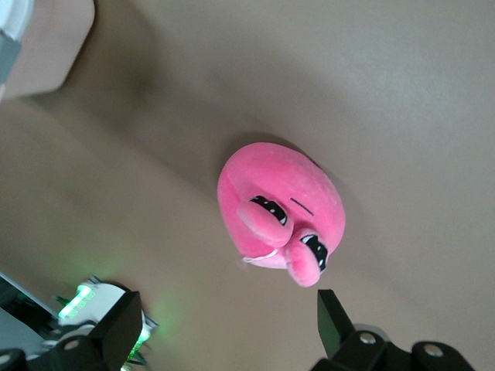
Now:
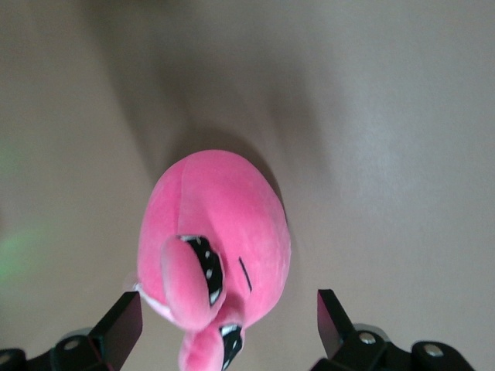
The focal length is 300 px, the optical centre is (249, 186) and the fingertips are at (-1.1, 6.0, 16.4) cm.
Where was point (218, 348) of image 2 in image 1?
[306, 251]
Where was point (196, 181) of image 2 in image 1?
[237, 171]
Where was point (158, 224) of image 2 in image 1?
[232, 210]
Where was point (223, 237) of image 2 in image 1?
[272, 191]
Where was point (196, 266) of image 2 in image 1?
[260, 208]
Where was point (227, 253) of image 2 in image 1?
[280, 198]
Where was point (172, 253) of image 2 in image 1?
[244, 210]
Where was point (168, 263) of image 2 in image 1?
[244, 214]
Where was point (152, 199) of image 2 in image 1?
[220, 201]
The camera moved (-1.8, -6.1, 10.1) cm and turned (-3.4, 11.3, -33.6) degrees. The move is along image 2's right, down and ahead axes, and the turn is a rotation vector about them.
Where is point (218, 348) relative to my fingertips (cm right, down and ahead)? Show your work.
In image 1: (306, 251)
Lens distortion: small
With the camera's turn undone = (306, 251) rotated by (3.4, -11.3, 33.6) degrees = (210, 237)
Parallax in y = 237 - 348 = -111 px
Pixels from centre = 237 - 186 = 51 px
Depth = (focal length · move down - pixels from centre · move ahead) / parallax = (300 · (-6.1) - 51 · 10.1) / (-111) = (-1830 - 515.1) / (-111) = -2345.1 / (-111) = 21.1 cm
Right of the camera = (x - centre x) · depth / focal length = (218 - 249) · 21.1 / 300 = -2.2 cm
Down from the camera = (y - centre y) · depth / focal length = (348 - 186) · 21.1 / 300 = 11.4 cm
Offset = (right, down, depth) - fingertips = (-2.2, 11.4, 21.1) - (-1.1, 6.0, 16.4) = (-1.1, 5.4, 4.7) cm
Between the fingers? no
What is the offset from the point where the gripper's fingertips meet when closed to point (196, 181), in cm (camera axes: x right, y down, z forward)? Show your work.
In image 1: (237, 171)
Lens distortion: small
With the camera's turn undone = (237, 171) rotated by (3.4, -11.3, 33.6) degrees = (196, 132)
Parallax in y = 132 - 181 = -49 px
Pixels from centre = 132 - 186 = -54 px
Depth = (focal length · move down - pixels from centre · move ahead) / parallax = (300 · (-6.1) - (-54) · 10.1) / (-49) = (-1830 - (-545.4)) / (-49) = -1284.6 / (-49) = 26.2 cm
Right of the camera = (x - centre x) · depth / focal length = (196 - 249) · 26.2 / 300 = -4.6 cm
Down from the camera = (y - centre y) · depth / focal length = (181 - 186) · 26.2 / 300 = -0.4 cm
Offset = (right, down, depth) - fingertips = (-4.6, -0.4, 26.2) - (-1.1, 6.0, 16.4) = (-3.5, -6.4, 9.8) cm
Between the fingers? no
